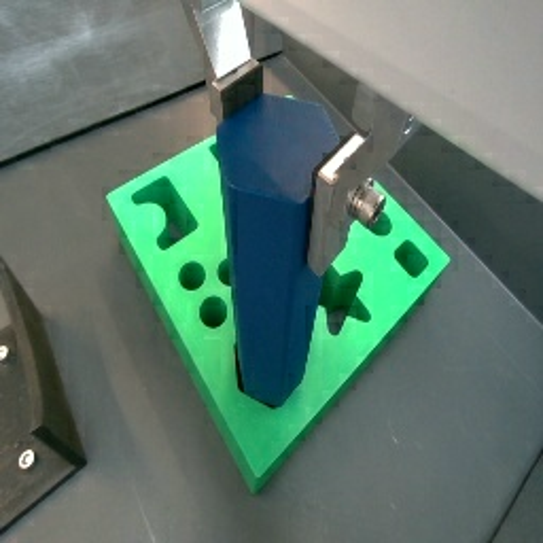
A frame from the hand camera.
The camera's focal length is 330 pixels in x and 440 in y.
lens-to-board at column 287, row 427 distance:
0.225 metres.
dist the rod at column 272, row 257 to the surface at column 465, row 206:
0.332 metres.
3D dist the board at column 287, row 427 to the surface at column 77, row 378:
0.182 metres.
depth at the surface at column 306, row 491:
0.254 metres.
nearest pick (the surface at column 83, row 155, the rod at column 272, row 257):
The rod at column 272, row 257.
